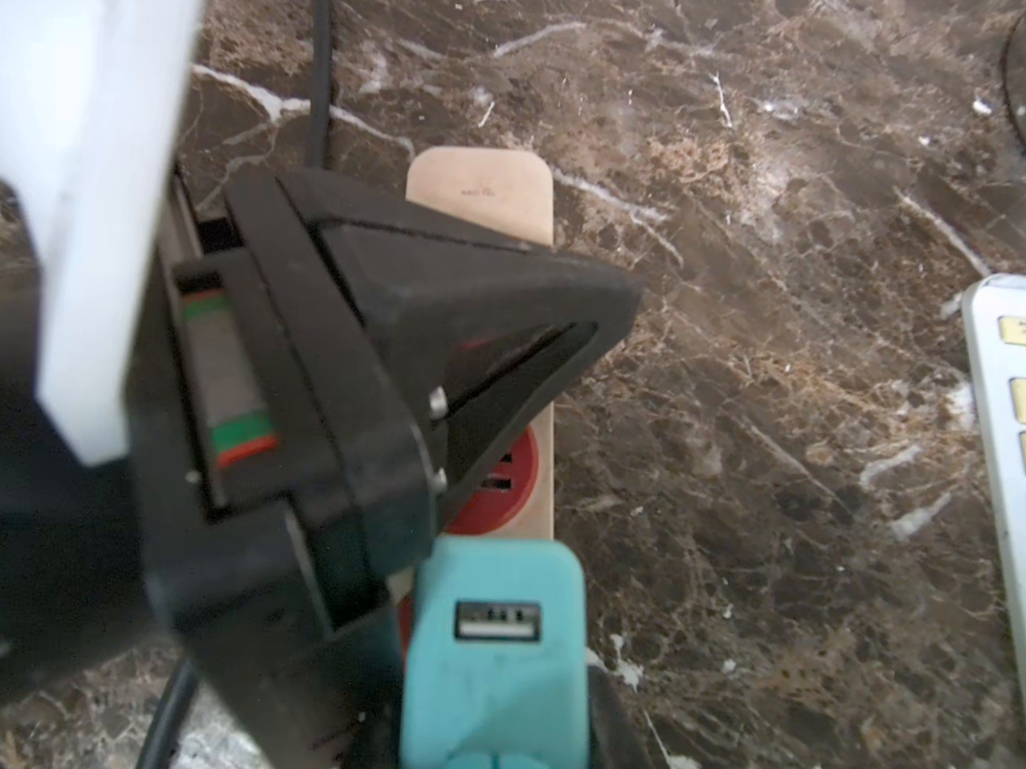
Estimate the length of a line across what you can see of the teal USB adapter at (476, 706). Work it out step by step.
Actual span ~ 2.5 cm
Opposite edges: (402, 706), (590, 706)
Span in pixels = 590 - 402 = 188 px
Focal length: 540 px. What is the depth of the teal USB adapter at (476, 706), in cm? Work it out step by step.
Depth = focal length * actual span / span in pixels = 540 * 2.5 / 188 = 7.2 cm
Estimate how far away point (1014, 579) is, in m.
0.158
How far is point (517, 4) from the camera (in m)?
0.226
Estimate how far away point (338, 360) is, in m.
0.063
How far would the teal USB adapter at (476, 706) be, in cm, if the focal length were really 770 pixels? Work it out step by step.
Depth = focal length * actual span / span in pixels = 770 * 2.5 / 188 = 10.2 cm
